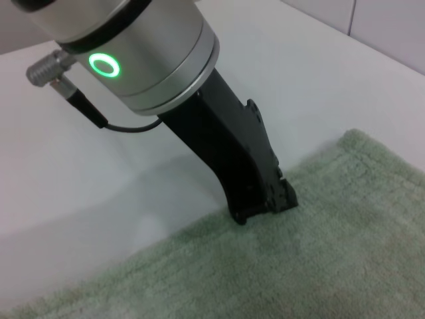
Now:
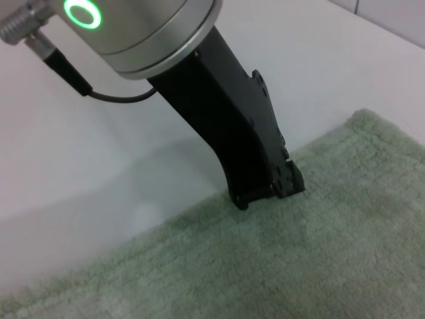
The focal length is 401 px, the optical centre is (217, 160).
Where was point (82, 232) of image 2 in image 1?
[91, 246]
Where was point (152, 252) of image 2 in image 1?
[157, 264]
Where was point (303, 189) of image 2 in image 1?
[297, 205]
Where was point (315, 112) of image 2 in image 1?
[309, 132]
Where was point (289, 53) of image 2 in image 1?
[285, 74]
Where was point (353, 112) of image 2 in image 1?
[344, 132]
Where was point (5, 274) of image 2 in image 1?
[21, 286]
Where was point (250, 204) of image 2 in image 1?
[247, 219]
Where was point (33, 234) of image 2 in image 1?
[46, 248]
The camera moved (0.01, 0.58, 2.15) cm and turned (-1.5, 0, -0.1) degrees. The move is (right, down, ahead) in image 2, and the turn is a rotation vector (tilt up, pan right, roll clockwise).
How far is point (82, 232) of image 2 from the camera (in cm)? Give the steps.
Same point in image 1: (91, 246)
Lens distortion: small
Corrected for the turn = (91, 246) rotated by (1.5, 0, 0.1) degrees = (92, 235)
Disparity in x = 92 - 82 = 10 px
Pixels from centre = 92 - 217 = -125 px
Depth = (focal length · move right - pixels from centre · move ahead) / disparity = (401 · 0.01 - (-125) · 2.15) / 10 = (4.01 - (-268.75)) / 10 = 272.76 / 10 = 27.3 cm
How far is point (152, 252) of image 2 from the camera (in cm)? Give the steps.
Same point in image 1: (157, 264)
Lens distortion: small
Corrected for the turn = (157, 264) rotated by (1.5, 0, 0.1) degrees = (157, 253)
Disparity in x = 157 - 152 = 5 px, too small to triangulate
Depth ≈ 25.1 cm
